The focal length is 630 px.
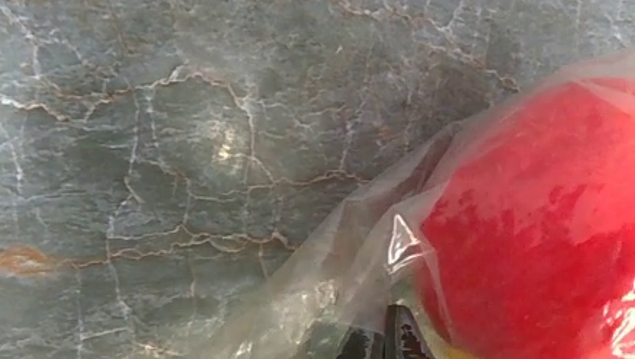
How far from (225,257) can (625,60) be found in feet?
0.42

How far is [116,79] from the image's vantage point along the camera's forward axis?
134 mm

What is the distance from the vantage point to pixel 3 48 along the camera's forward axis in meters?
0.13

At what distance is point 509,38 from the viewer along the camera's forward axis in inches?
6.62

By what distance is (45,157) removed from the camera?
133 mm

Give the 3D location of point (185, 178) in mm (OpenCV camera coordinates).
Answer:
(-29, 0, 144)

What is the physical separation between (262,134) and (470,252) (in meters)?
0.06

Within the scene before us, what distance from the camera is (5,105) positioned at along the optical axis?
128mm

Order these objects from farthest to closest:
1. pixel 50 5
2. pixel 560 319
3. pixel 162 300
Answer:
pixel 162 300
pixel 50 5
pixel 560 319

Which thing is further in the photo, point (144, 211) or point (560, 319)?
point (144, 211)

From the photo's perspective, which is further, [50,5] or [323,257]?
[323,257]

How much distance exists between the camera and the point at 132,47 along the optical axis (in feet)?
0.44

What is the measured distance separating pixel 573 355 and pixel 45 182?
108mm

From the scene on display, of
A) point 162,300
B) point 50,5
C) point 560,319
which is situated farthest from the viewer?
point 162,300

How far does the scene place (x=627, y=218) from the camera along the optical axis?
0.10 m

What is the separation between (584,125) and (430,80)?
2.13 inches

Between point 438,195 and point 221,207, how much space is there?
0.170 ft

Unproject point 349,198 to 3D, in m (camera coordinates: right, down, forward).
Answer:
(0.009, 0.005, 0.161)

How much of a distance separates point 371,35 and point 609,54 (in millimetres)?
80

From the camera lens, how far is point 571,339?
0.343ft

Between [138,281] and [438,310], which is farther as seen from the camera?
[138,281]

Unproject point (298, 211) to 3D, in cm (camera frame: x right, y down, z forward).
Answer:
(-0.4, 0.8, 15.7)

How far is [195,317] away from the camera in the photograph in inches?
6.02
